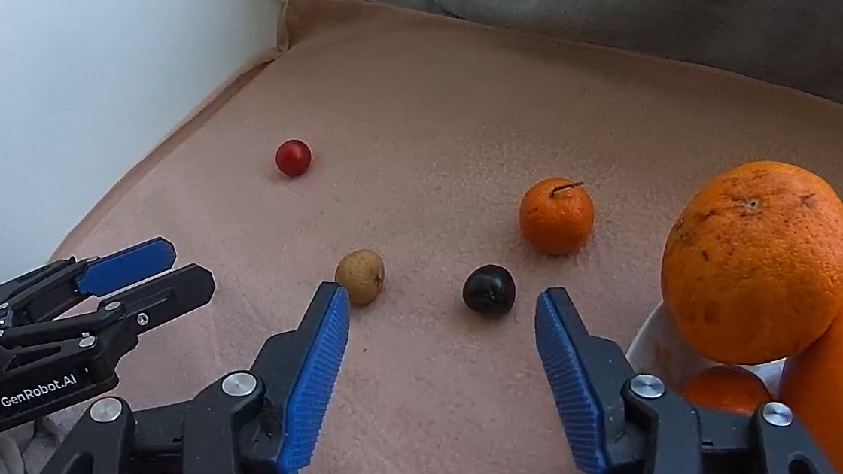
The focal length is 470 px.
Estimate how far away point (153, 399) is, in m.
0.20
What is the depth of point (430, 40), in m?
0.39
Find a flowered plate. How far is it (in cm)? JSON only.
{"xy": [658, 347], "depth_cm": 15.4}
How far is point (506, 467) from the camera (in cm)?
15.5
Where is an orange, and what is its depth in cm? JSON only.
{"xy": [758, 265], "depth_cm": 10.8}
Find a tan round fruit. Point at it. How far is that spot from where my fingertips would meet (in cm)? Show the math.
Where the fingertips would meet: pixel (440, 307), depth ~ 12.9 cm
Tan round fruit: pixel (360, 272), depth ~ 22.1 cm
Ahead = object depth - fingertip depth = 22.1 - 12.9 = 9.2 cm
Right of the fingertips ~ -3.8 cm
Down from the fingertips ~ 0.9 cm
Distance = sqrt(ahead**2 + right**2 + down**2) = sqrt(9.2**2 + (-3.8)**2 + 0.9**2) = 10.0 cm
